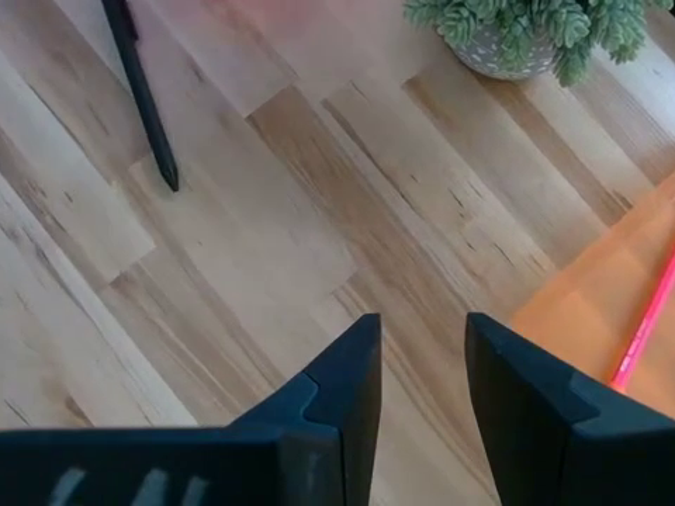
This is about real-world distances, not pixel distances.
Distance of the spot at pixel (222, 214) relative to the spot at pixel (72, 388)?
0.129 m
Judge whether the spot at pixel (72, 388) lies more than 0.4 m away from the camera. Return a boolean.
False
Camera-to-spot at pixel (440, 398) range?
0.264 m
So how far away from us is the spot at pixel (592, 201) in this picture?
0.277 m
How far away from the viewer does the spot at pixel (423, 86) sit?
0.292 m
